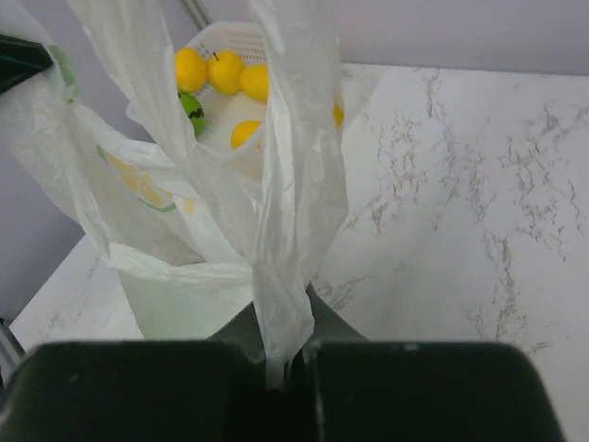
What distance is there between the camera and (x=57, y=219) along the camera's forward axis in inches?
28.12

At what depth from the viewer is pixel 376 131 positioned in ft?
1.806

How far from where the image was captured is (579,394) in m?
0.305

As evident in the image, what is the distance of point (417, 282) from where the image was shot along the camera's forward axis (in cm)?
40.7

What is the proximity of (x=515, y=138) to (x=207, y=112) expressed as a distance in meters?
0.545

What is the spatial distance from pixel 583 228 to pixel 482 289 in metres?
0.119

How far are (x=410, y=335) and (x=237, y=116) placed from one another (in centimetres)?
50.5

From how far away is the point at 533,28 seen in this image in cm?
47.0

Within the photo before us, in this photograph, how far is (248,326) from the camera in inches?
3.39

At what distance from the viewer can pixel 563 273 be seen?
35.6 cm

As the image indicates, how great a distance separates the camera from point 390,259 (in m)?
0.434

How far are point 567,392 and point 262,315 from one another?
344 mm

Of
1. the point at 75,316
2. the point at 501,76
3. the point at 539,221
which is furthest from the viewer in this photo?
the point at 75,316

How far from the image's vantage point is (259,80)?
2.106ft

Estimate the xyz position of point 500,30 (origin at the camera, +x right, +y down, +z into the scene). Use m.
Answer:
(0.278, -0.258, 0.493)

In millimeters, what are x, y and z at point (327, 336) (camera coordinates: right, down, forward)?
(7, 25, 80)

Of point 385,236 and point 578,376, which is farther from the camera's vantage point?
point 385,236

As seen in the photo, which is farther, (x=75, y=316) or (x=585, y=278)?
(x=75, y=316)

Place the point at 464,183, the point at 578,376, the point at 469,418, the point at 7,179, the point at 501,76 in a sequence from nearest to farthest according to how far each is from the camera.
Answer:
the point at 469,418
the point at 578,376
the point at 464,183
the point at 501,76
the point at 7,179

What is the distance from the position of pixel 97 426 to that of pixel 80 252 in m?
0.753

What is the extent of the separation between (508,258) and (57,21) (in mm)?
772

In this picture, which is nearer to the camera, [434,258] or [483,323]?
[483,323]

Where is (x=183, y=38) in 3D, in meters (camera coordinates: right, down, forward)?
(-0.244, -0.401, 0.801)
